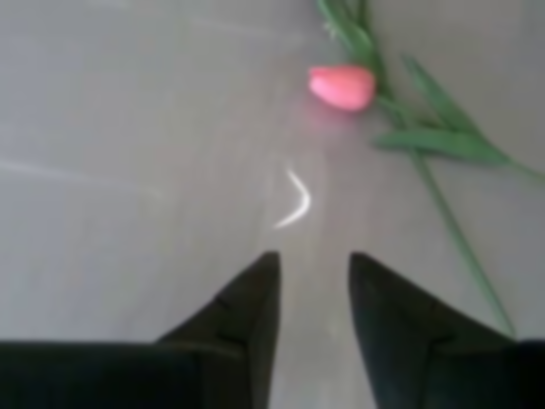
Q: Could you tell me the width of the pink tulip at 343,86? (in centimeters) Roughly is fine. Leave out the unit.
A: 3
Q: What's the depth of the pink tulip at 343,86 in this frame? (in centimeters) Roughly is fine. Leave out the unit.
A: 25
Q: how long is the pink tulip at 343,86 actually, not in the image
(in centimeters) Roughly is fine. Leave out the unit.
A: 5
